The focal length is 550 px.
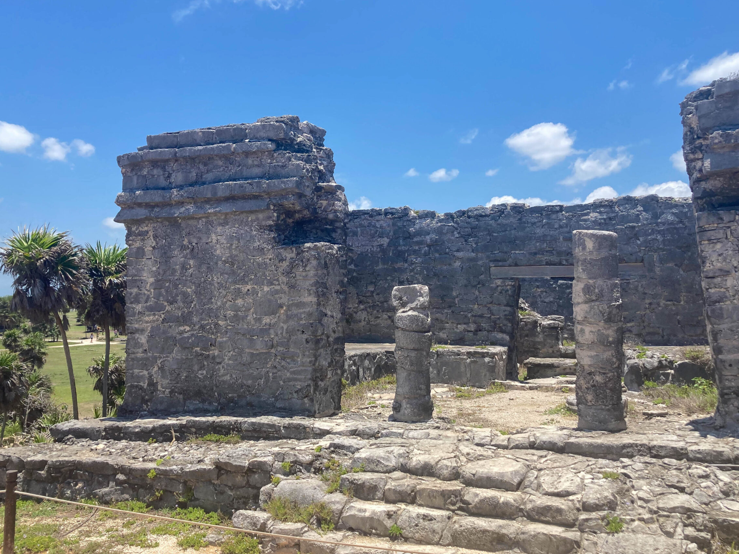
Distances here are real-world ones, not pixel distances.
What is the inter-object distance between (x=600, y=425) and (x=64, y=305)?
15469 mm

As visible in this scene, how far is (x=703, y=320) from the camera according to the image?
527 inches

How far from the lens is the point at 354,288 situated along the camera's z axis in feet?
53.0

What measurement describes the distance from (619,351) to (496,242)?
330 inches

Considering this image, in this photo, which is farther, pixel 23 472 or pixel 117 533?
pixel 23 472

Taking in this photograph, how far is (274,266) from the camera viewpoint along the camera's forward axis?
7.56 m

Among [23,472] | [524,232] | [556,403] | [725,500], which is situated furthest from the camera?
[524,232]

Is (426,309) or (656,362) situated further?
(656,362)

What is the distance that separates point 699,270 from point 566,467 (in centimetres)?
1043

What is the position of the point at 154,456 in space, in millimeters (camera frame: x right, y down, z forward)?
(-2593, 2162, 6728)

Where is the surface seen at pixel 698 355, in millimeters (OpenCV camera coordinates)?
(5813, 1380, 9729)

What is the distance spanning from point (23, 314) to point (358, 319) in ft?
32.2

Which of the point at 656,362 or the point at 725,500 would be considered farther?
the point at 656,362

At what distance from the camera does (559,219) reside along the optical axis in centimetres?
1451

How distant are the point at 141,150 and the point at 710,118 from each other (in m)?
7.72

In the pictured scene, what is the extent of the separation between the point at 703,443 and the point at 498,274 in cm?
955

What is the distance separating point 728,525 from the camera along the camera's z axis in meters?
4.34

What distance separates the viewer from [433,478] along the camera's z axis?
541 cm

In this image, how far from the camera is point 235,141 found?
26.2 feet

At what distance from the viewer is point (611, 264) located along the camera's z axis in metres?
6.73

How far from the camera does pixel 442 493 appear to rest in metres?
5.11

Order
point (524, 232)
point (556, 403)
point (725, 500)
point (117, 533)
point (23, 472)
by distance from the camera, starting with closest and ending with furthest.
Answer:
point (725, 500) < point (117, 533) < point (23, 472) < point (556, 403) < point (524, 232)

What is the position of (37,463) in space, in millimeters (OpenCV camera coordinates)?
(-4130, 2318, 6952)
